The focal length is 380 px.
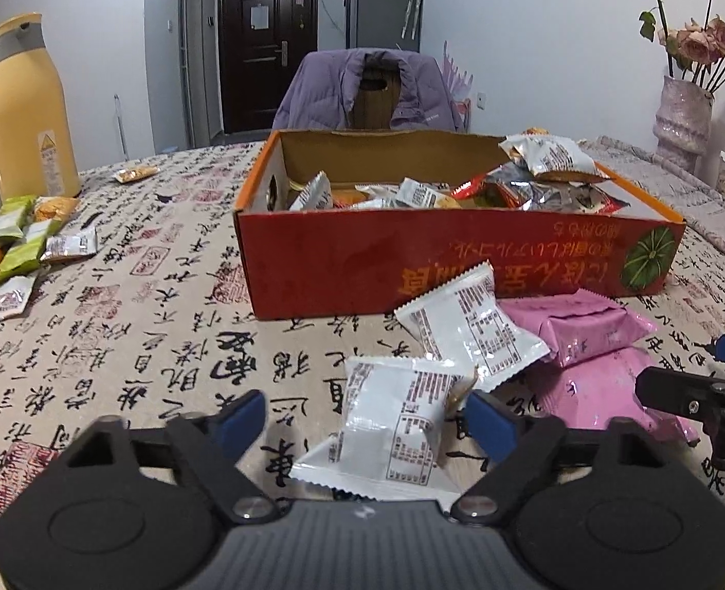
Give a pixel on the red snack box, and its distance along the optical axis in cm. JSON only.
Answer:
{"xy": [348, 266], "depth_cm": 20.9}

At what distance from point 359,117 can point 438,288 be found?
1072 millimetres

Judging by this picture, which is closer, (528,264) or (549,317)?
(549,317)

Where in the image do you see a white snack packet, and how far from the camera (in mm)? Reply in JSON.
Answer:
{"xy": [396, 431], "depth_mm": 130}

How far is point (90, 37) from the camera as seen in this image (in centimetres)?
167.4

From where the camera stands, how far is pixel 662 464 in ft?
0.21

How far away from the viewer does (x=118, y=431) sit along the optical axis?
0.08 metres

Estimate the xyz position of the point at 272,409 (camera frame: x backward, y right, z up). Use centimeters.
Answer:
(-17.3, -4.3, -5.4)

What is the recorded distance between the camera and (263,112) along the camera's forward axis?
4.18 metres

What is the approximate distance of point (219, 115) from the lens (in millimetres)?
4152

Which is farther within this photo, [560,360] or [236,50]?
[236,50]

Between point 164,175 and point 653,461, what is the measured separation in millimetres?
583

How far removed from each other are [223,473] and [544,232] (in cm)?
20.9

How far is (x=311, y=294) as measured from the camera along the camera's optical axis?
219mm

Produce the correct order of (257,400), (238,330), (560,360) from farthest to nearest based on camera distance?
(238,330)
(560,360)
(257,400)

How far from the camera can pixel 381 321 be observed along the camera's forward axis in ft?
0.75

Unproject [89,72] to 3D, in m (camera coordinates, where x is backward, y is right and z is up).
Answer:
(-1.820, -1.892, 1.548)

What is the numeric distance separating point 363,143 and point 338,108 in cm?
80.8

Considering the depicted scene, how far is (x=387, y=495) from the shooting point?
0.399ft
